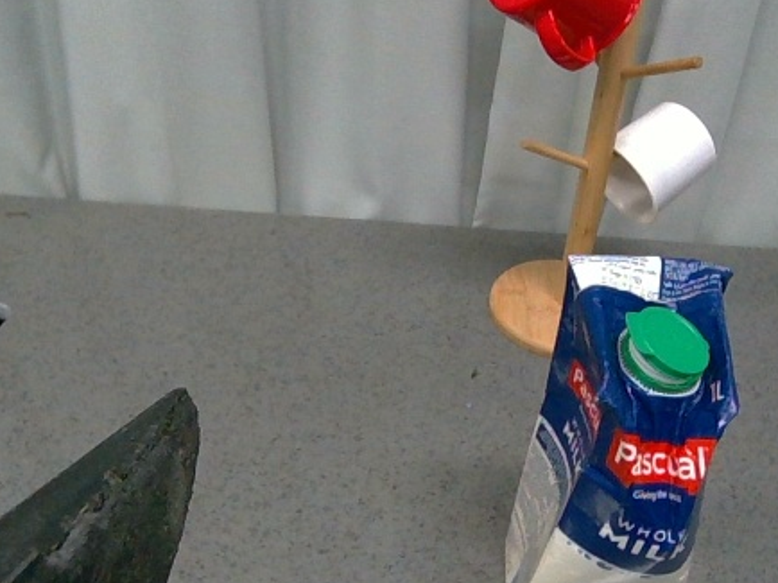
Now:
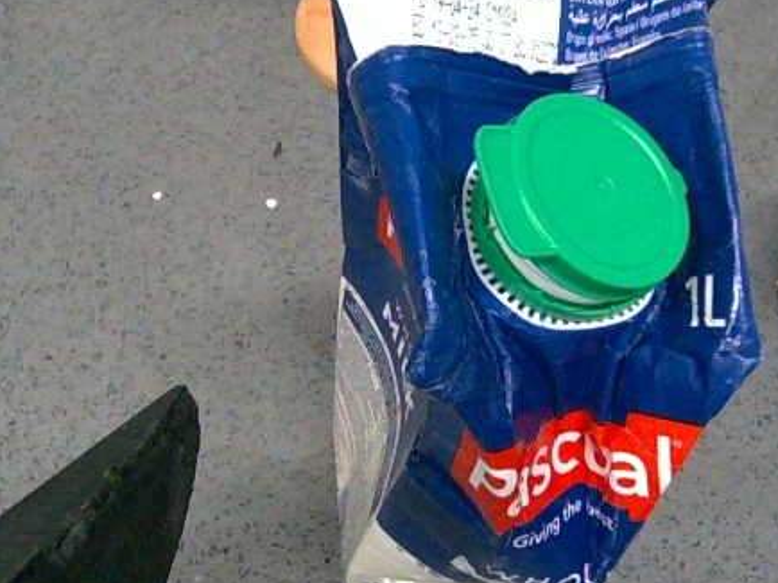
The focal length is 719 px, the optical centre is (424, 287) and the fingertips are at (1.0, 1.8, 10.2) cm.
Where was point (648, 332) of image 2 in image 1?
[695, 406]
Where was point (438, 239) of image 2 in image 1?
[609, 351]
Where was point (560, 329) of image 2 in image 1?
[656, 395]
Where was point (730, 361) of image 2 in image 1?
[726, 412]
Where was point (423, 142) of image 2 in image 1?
[606, 318]
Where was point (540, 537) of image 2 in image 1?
[646, 496]
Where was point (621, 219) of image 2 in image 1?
[680, 349]
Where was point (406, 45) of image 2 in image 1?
[599, 285]
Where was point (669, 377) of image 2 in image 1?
[702, 421]
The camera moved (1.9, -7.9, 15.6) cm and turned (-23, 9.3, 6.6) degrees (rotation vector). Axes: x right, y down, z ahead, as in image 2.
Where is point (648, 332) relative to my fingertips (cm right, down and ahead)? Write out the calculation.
Match in image 1: (695, 406)
Lens distortion: small
Without the rotation = (695, 406) rotated by (23, -9.3, -6.6) degrees = (567, 89)
Parallax in y = 89 - 332 = -243 px
Pixels from centre = 89 - 287 = -198 px
Depth = (focal length × move down - pixels from centre × move ahead) / parallax = (719 × (-7.9) - (-198) × 15.6) / (-243) = (-5680.1 - (-3088.8)) / (-243) = -2591.3 / (-243) = 10.7 cm
Right of the camera = (x - centre x) × depth / focal length = (648 - 424) × 10.7 / 719 = 3.3 cm
Down from the camera = (y - centre y) × depth / focal length = (332 - 287) × 10.7 / 719 = 0.7 cm
Offset = (right, down, depth) - fingertips = (3.3, 0.7, 10.7) - (1.0, 1.8, 10.2) = (2.3, -1.1, 0.5) cm
Would the fingertips close on that exact spot? maybe
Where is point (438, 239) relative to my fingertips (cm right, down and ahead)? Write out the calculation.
Match in image 1: (609, 351)
Lens distortion: small
Without the rotation = (609, 351) rotated by (23, -9.3, -6.6) degrees = (483, 41)
Parallax in y = 41 - 239 = -198 px
Pixels from centre = 41 - 287 = -246 px
Depth = (focal length × move down - pixels from centre × move ahead) / parallax = (719 × (-7.9) - (-246) × 15.6) / (-198) = (-5680.1 - (-3837.6)) / (-198) = -1842.5 / (-198) = 9.3 cm
Right of the camera = (x - centre x) × depth / focal length = (438 - 424) × 9.3 / 719 = 0.2 cm
Down from the camera = (y - centre y) × depth / focal length = (239 - 287) × 9.3 / 719 = -0.6 cm
Offset = (right, down, depth) - fingertips = (0.2, -0.6, 9.3) - (1.0, 1.8, 10.2) = (-0.8, -2.4, -0.9) cm
Would the fingertips close on that exact spot? no
